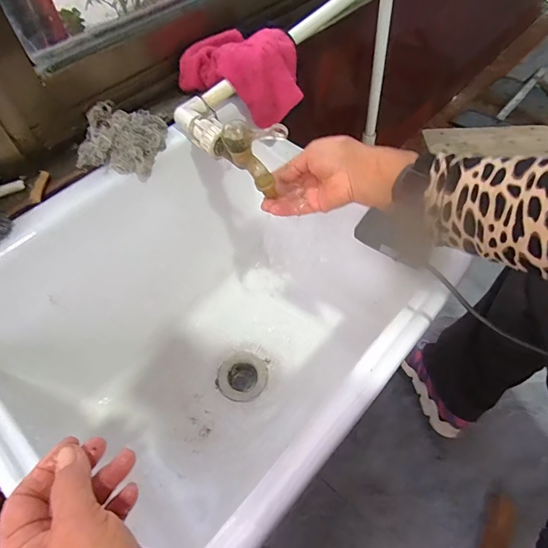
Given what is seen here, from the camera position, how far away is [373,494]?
727 millimetres

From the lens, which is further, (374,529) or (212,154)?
(374,529)

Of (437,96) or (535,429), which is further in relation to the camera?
(437,96)

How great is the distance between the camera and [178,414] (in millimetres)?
621

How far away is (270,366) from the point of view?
0.670 metres

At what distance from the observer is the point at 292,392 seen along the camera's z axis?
2.099 ft

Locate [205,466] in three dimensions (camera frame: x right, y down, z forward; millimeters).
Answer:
(-100, 283, 574)

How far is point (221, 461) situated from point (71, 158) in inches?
18.59

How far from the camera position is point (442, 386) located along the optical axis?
2.344ft

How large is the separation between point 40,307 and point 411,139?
126.0 cm

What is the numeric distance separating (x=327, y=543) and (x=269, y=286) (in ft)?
1.539

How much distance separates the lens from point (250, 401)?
63.6cm

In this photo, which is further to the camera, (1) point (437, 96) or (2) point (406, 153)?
(1) point (437, 96)

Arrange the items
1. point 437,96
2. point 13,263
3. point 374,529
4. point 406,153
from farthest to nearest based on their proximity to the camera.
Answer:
point 437,96, point 374,529, point 13,263, point 406,153

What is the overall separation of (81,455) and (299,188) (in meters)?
0.352

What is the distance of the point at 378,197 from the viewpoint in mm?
407

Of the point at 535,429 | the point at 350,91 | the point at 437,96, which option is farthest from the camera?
the point at 437,96

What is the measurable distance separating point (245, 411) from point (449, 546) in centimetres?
43.7

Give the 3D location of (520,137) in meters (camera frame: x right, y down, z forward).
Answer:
(0.656, -0.365, 1.038)

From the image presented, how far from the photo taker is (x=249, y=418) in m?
0.619

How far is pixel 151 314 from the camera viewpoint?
63.8cm

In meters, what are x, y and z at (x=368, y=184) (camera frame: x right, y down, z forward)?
(0.098, -0.093, 0.405)

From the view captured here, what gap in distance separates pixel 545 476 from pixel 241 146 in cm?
80.3
